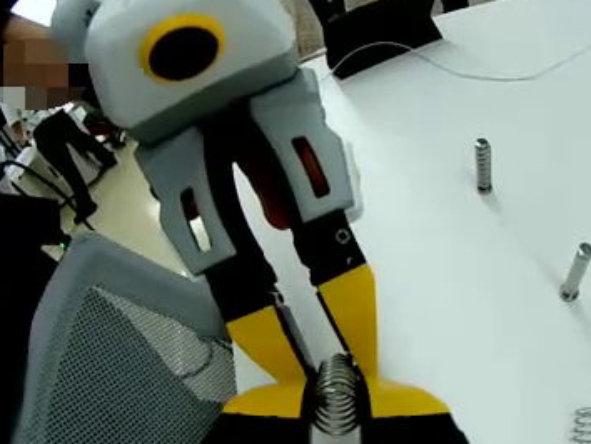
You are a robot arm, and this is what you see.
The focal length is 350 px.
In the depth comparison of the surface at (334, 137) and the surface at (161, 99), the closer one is the surface at (161, 99).
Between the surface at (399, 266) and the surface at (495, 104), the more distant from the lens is the surface at (495, 104).
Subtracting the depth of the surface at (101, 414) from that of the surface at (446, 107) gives 7.6 inches.
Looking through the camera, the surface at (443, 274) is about 10.5 inches away.
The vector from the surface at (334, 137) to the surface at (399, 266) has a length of 7.4 inches.
